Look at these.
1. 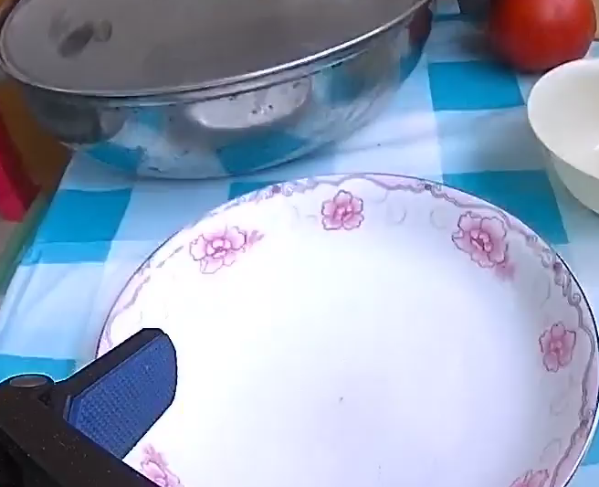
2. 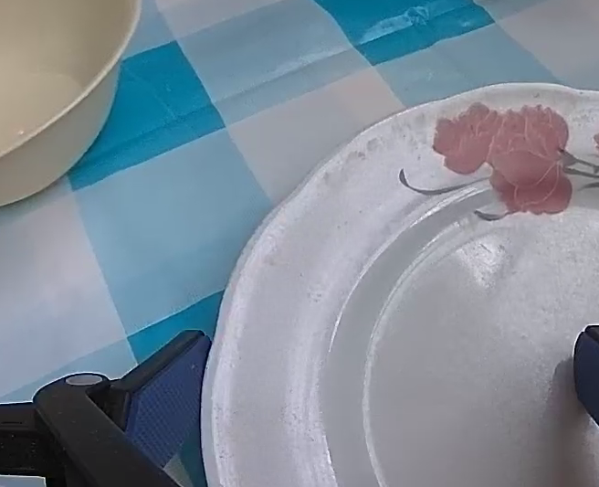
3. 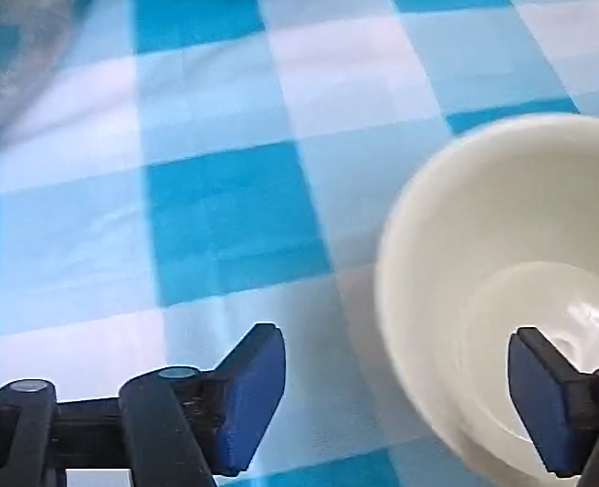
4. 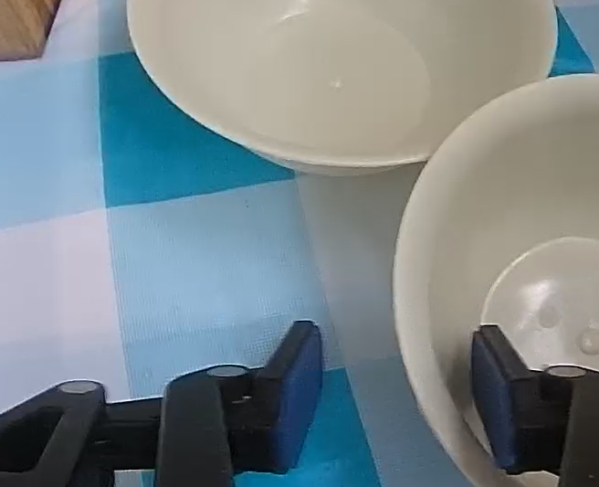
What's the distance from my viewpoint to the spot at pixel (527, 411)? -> ~102 millimeters
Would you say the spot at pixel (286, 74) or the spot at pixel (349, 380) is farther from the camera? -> the spot at pixel (286, 74)
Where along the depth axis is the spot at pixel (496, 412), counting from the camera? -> ~111 millimeters
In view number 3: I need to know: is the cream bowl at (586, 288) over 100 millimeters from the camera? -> yep
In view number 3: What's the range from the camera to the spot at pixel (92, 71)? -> ~260 millimeters
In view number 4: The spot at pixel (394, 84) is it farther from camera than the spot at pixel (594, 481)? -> yep
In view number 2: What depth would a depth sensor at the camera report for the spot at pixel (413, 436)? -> ~147 millimeters
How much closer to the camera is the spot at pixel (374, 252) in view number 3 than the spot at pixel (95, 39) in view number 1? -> 93 millimeters
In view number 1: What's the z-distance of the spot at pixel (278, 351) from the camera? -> ~270 millimeters
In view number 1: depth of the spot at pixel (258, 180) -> ~361 millimeters
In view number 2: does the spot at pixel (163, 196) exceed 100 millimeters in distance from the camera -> yep
